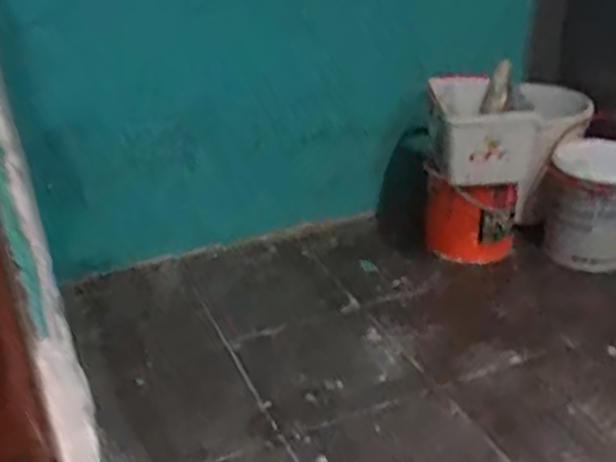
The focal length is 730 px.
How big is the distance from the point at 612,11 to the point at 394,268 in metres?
0.65

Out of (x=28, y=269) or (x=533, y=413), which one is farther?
(x=533, y=413)

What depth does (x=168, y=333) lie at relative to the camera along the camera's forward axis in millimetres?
1220

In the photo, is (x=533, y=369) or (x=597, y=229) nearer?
(x=533, y=369)

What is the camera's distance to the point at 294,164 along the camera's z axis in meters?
1.56

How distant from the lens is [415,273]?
1330 millimetres

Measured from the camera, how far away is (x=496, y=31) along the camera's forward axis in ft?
5.42

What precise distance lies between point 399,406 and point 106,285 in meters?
0.58

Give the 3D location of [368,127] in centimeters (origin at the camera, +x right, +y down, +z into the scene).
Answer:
(13.7, -23.2, 164.5)

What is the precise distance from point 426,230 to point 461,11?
53.1cm

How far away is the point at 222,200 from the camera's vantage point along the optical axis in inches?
57.10

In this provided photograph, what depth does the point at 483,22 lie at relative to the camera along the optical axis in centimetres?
162.6

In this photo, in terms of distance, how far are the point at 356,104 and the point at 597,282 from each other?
0.62 meters

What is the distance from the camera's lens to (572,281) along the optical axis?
4.333 ft

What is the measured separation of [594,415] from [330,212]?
2.738ft

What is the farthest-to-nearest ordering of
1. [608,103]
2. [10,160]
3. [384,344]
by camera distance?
1. [608,103]
2. [384,344]
3. [10,160]

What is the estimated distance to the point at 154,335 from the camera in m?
1.22

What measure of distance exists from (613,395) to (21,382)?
2.727 ft

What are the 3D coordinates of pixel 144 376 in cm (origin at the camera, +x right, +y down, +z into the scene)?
(-25.4, 22.6, 115.4)

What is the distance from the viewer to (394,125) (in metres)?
1.67

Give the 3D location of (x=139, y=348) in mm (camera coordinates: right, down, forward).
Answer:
(-265, 186, 1171)

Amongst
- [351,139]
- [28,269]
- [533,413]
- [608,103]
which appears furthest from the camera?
[351,139]

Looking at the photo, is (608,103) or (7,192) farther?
(608,103)
